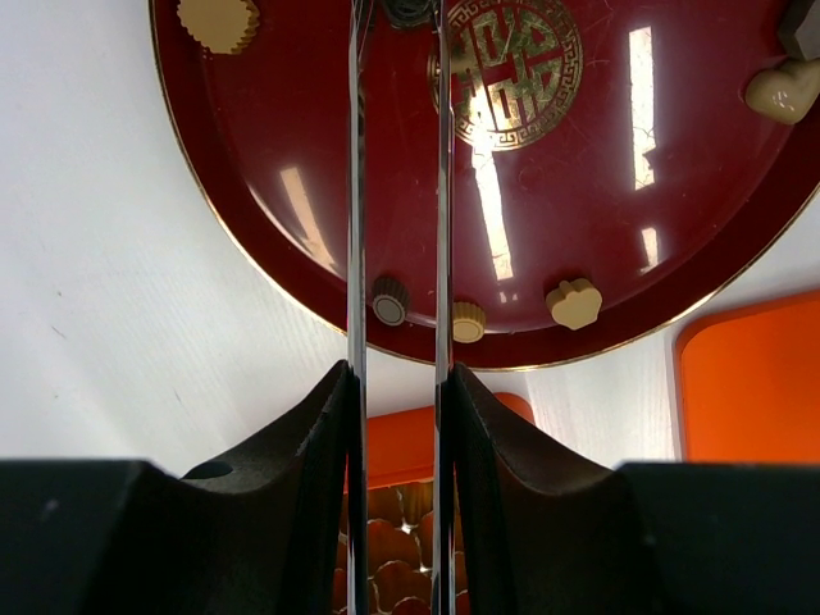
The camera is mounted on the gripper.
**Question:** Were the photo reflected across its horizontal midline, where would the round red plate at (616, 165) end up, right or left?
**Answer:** right

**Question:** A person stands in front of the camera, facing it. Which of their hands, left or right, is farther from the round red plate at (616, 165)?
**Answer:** right

